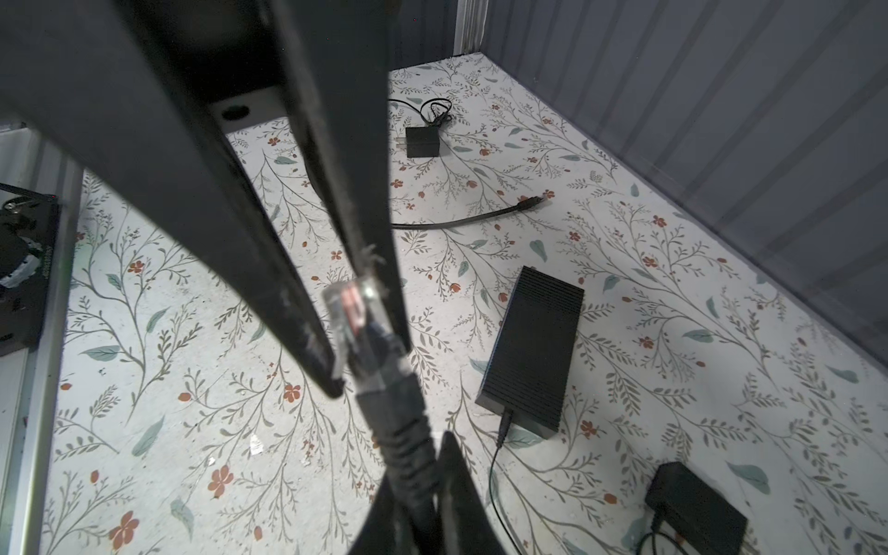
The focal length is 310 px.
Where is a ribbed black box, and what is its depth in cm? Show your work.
Pixel: (525, 376)
Edge pixels: (514, 423), (561, 281)
Size in the image = √((561 - 514)² + (423 - 281)²) = 150 px
True size ≈ 14.1 cm
Depth = focal length × true size / size in the image = 310 × 14.1 / 150 = 29.1 cm
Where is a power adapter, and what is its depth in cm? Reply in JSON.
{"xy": [686, 503], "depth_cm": 22.5}
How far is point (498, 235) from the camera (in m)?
0.392
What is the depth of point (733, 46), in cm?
35.8
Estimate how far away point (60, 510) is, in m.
0.228
